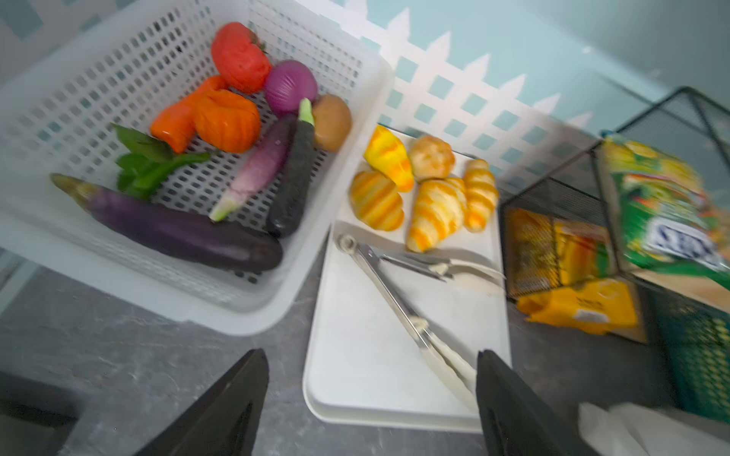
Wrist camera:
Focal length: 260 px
Pushing the dark aubergine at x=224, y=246 leftward: does that bring it nearer the image centre? Format: JSON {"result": "no"}
Starting from the centre of the picture, which direction leads toward the green leaf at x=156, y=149, right or left? Format: JSON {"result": "left"}
Which vertical rule-of-thirds line is the green leaf nearer to: right or left? Format: JSON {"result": "left"}
Is there more horizontal room between the red tomato at x=242, y=62 and the left edge of the photo than between it and the right edge? Format: JSON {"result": "no"}
